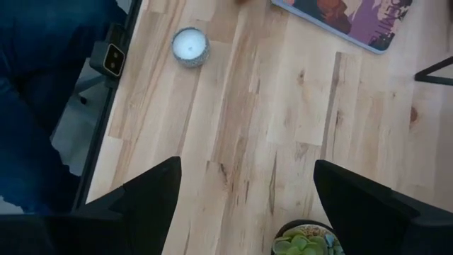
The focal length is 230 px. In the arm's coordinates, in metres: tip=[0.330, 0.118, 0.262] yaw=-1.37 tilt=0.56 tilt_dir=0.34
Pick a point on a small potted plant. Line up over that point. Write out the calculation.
Small potted plant: pixel (306, 237)
Spot straight below the gripper: (248, 173)
Offset right in the picture ≈ 0.072 m
Offset up in the picture ≈ -0.080 m
Picture right, in the arm's axes = (cos(yaw), sin(yaw)) = (cos(-1.37), sin(-1.37)) = (0.199, -0.980)
Picture up, in the arm's axes = (-sin(yaw), cos(yaw)) = (0.980, 0.199)
Move = offset right × picture right + offset up × picture up = 0.072 × (0.199, -0.980) + (-0.080) × (0.980, 0.199) = (-0.064, -0.086) m
Goal = tip + move = (0.330, 0.118) + (-0.064, -0.086) = (0.266, 0.032) m
Distance to move = √((-0.064)² + (-0.086)²) = 0.107 m
Lined up before moving (within 0.02 m)? 0.107 ≥ 0.02, so no
